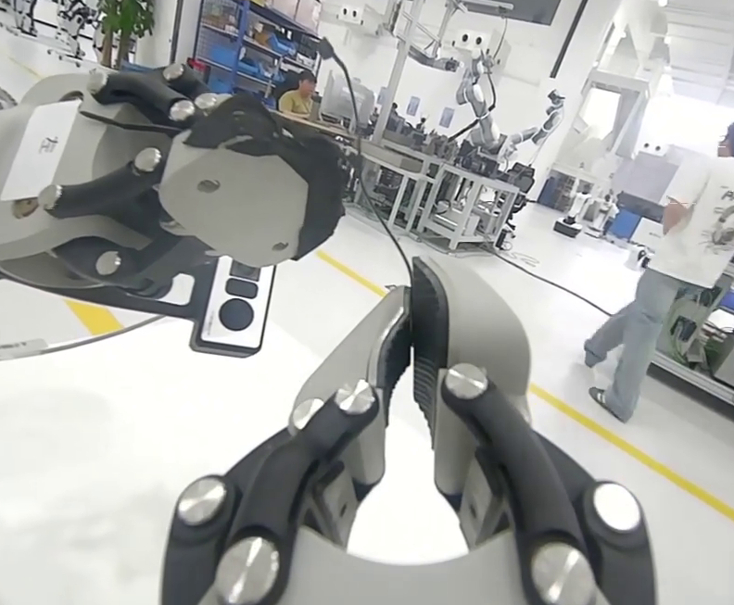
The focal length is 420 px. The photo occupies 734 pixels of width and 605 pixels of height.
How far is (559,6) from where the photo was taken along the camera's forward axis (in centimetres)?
541.5

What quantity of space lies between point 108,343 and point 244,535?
1.739ft

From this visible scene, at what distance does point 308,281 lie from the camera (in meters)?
2.538

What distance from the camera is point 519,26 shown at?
5639mm

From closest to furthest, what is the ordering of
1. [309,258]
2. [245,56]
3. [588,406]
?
[588,406], [309,258], [245,56]

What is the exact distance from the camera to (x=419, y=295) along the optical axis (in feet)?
0.379

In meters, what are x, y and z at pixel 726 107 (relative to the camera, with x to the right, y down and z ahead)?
(5.284, -2.876, 5.368)

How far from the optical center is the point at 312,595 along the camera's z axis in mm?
57

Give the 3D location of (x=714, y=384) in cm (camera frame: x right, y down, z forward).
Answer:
(222.9, 52.5, 243.4)

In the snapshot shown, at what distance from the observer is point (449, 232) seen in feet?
12.917

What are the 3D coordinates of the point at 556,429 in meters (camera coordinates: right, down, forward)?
(0.899, 0.591, 1.872)

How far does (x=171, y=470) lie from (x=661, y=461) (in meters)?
2.215

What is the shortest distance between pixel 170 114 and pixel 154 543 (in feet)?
1.058

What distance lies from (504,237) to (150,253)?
16.362ft

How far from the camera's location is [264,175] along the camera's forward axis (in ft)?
0.415

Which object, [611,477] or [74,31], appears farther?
[74,31]

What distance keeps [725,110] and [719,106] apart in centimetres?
10.4

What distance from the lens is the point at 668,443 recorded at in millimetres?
2014

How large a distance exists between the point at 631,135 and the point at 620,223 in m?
1.329

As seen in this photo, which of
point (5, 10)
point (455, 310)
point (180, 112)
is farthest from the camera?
point (5, 10)

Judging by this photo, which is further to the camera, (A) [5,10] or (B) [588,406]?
(A) [5,10]

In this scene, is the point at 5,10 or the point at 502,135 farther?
the point at 5,10

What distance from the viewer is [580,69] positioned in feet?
17.907
